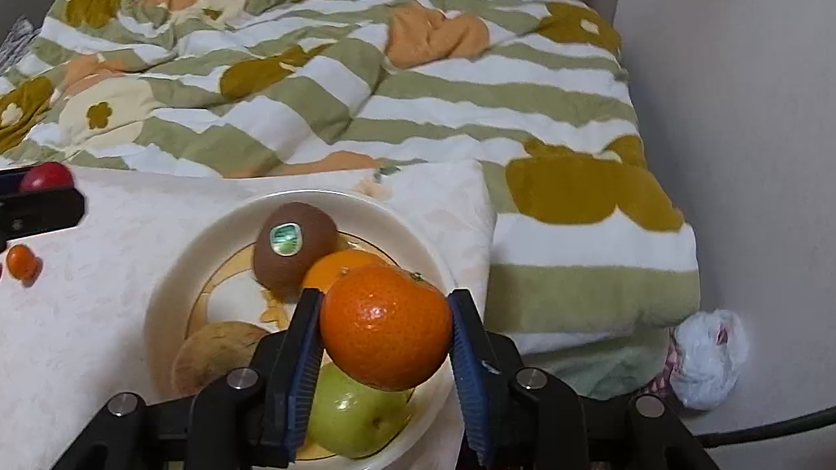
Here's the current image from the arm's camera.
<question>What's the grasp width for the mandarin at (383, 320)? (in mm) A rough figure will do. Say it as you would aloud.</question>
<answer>thirty-five millimetres</answer>
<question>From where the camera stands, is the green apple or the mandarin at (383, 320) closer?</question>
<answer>the mandarin</answer>
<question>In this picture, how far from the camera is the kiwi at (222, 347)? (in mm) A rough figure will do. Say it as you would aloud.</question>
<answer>one hundred eighty-four millimetres</answer>
